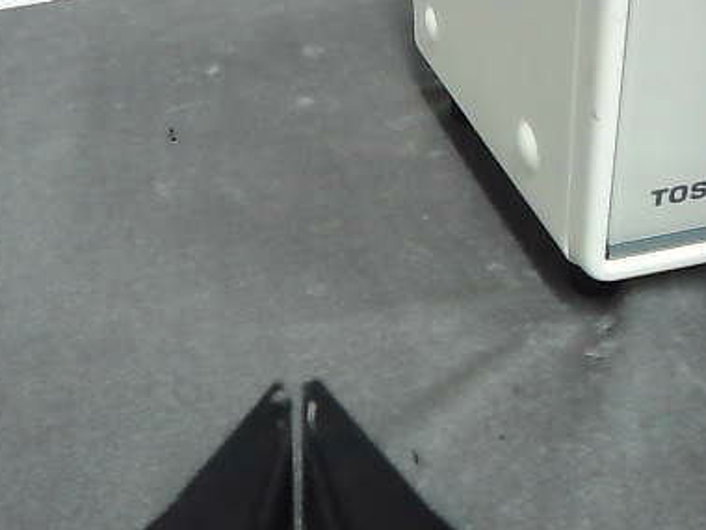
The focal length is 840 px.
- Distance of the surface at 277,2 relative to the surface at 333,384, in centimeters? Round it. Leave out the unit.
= 40
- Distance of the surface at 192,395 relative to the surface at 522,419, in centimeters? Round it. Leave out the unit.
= 11
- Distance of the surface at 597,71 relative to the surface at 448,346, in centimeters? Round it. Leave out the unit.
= 11
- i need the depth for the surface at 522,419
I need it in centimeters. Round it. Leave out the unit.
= 28
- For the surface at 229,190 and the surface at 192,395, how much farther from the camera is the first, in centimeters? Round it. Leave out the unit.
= 11
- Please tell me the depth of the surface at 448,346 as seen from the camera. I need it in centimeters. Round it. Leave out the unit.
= 31
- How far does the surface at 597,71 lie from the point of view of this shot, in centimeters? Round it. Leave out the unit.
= 24
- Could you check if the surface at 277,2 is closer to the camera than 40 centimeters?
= no
